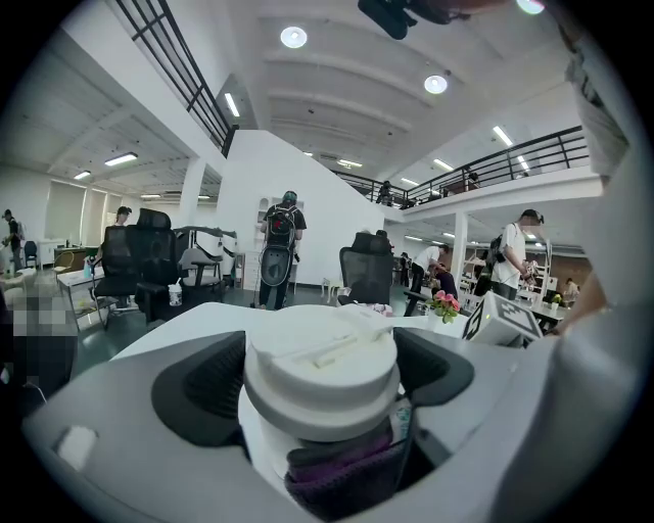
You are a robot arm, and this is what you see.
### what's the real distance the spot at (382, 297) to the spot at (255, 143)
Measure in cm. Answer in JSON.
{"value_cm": 402.5}

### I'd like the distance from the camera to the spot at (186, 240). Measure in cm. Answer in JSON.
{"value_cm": 173.5}

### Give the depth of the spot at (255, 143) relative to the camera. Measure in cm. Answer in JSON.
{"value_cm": 292.6}

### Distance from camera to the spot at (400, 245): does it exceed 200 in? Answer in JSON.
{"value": true}

